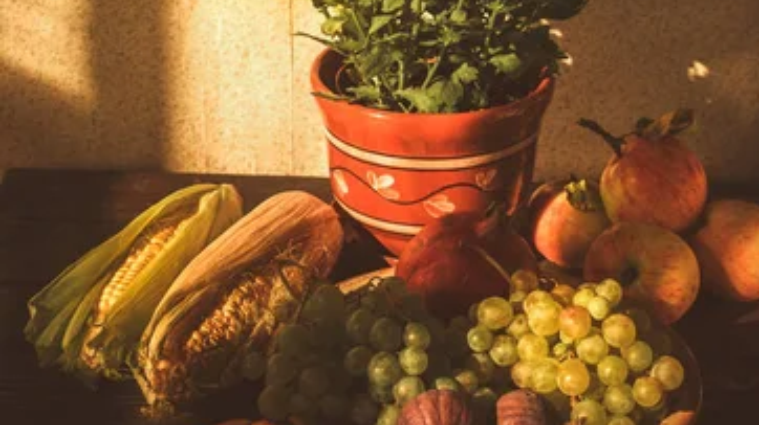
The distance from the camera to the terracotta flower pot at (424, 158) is 128.8 cm.
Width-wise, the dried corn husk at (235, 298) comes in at 7.0 cm.
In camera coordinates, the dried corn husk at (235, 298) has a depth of 123.1 cm.
